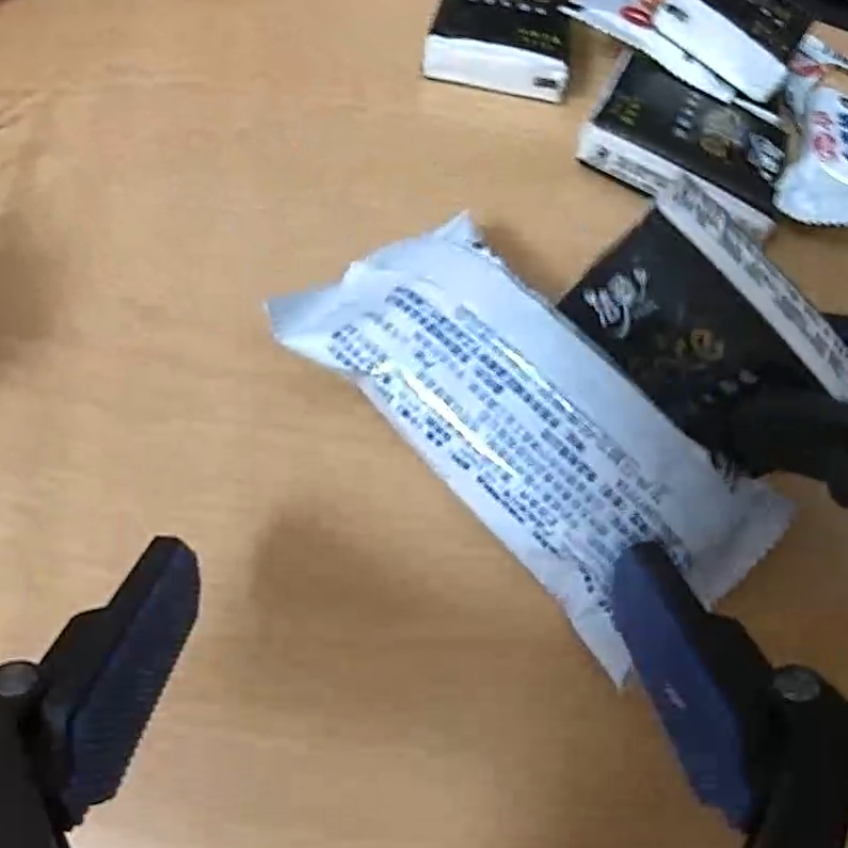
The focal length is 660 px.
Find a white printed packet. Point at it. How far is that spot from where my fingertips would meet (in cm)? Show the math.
Where the fingertips would meet: at (401, 541), depth ≈ 13.1 cm
White printed packet: at (507, 402), depth ≈ 12.7 cm
Ahead = object depth - fingertip depth = 12.7 - 13.1 = -0.4 cm
Right of the fingertips ≈ 2.1 cm
Down from the fingertips ≈ -2.8 cm
Distance = √(ahead² + right² + down²) = √((-0.4)² + 2.1² + (-2.8)²) = 3.5 cm
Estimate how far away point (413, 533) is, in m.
0.140
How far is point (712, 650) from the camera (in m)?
0.079
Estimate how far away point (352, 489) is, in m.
0.144
